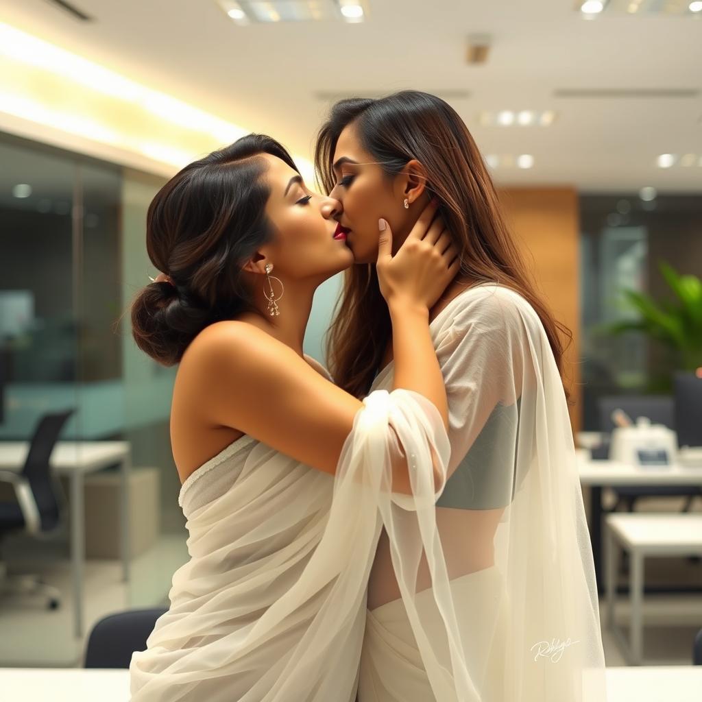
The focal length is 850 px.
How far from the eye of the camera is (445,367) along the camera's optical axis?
1340mm

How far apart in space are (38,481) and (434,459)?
351 centimetres

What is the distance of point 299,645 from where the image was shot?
1.31 metres

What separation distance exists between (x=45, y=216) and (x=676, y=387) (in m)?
3.60

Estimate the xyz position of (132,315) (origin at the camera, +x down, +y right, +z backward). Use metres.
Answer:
(-0.06, -0.39, -1.50)

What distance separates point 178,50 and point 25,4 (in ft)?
2.74

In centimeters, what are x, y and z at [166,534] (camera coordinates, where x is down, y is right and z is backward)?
(114, -114, -524)

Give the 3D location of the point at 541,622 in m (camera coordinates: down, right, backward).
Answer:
(0.44, 0.31, -1.36)

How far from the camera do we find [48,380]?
4.25 m

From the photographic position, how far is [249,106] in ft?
17.2

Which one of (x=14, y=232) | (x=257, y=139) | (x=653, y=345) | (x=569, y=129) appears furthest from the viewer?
(x=653, y=345)

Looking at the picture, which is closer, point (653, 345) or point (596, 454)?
point (596, 454)

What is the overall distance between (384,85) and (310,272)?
137 inches

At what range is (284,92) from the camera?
489 centimetres

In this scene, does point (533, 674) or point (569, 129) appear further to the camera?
point (569, 129)

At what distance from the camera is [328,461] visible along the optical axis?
1253 mm

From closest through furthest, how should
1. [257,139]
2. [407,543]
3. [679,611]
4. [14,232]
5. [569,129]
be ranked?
[407,543] → [257,139] → [14,232] → [679,611] → [569,129]

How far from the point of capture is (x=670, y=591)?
505 centimetres

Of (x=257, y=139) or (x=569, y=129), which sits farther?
(x=569, y=129)

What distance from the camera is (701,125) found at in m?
5.88

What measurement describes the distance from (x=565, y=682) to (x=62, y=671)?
1125 mm

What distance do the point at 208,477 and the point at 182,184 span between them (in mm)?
497

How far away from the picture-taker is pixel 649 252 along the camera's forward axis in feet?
30.3
